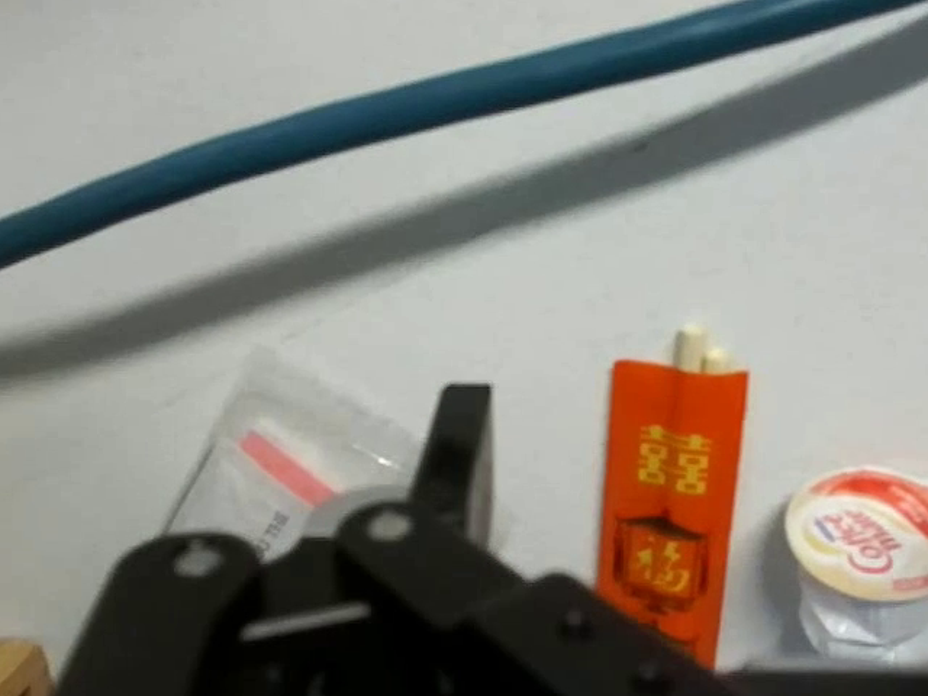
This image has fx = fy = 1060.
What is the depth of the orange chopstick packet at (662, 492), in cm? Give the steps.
Real size ≈ 2.8 cm
Edges: (604, 486), (735, 500)
Size in pixels = √((735 − 604)² + (500 − 486)²) = 132 px
Distance = focal length × real size ÷ size in pixels = 1060 × 2.8 ÷ 132 = 22.5 cm
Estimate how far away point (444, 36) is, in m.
0.201
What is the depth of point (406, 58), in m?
0.203
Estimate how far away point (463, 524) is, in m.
0.125
